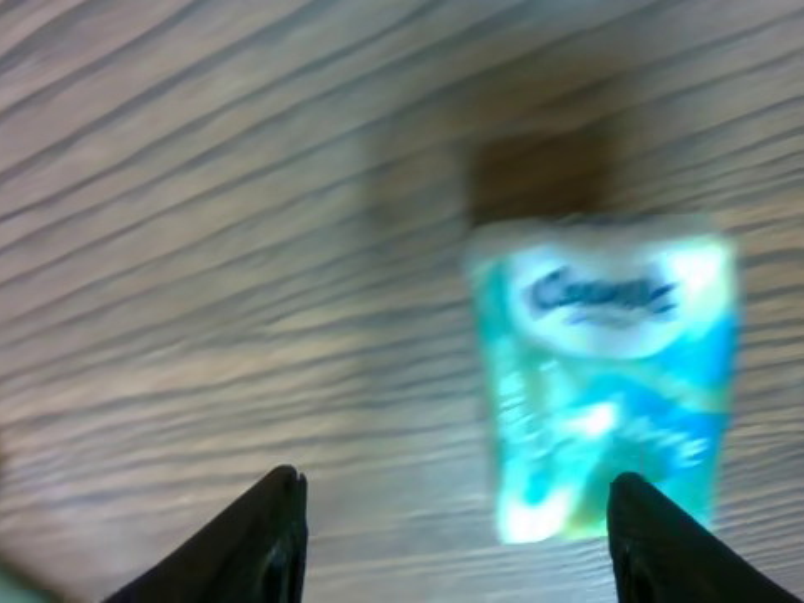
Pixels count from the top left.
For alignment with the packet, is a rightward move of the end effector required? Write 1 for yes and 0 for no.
1
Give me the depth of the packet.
10.9cm
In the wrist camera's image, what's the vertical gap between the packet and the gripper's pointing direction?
up 1.0cm
